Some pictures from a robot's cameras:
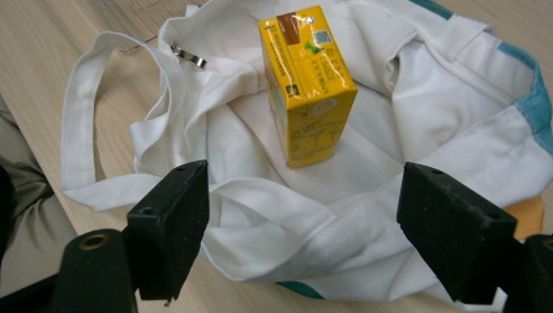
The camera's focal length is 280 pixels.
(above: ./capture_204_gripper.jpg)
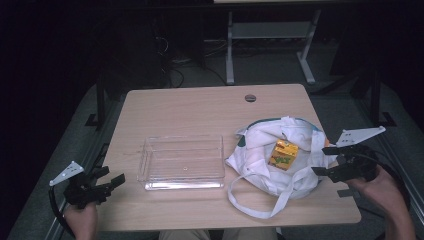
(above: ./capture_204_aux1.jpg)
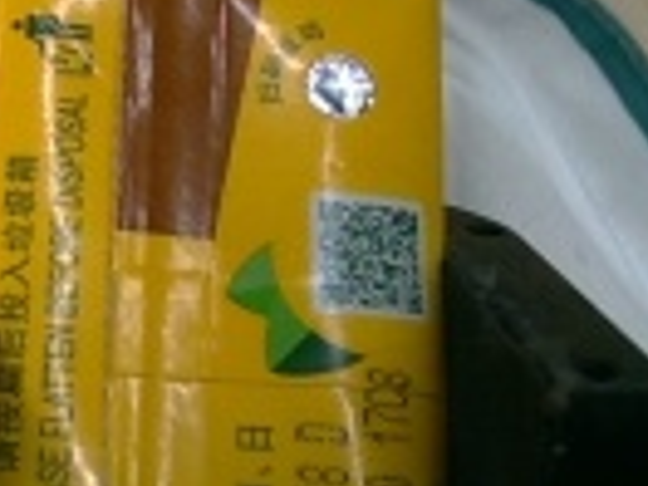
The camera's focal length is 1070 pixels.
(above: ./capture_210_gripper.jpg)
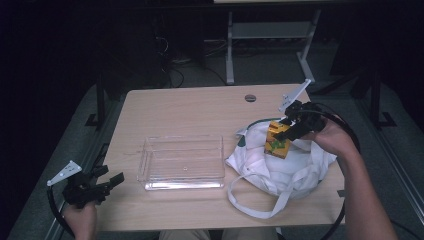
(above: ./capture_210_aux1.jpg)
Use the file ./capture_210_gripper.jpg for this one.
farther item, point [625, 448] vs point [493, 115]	point [493, 115]
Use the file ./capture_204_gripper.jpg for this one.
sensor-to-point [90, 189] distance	20.0 cm
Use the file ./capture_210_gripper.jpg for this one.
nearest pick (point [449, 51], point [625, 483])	point [625, 483]
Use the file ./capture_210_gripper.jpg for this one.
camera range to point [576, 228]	23.9 cm
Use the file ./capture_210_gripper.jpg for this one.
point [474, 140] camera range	24.8 cm
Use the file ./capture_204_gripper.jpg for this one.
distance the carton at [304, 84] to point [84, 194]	17.2 cm
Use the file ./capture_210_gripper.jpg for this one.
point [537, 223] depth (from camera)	23.8 cm
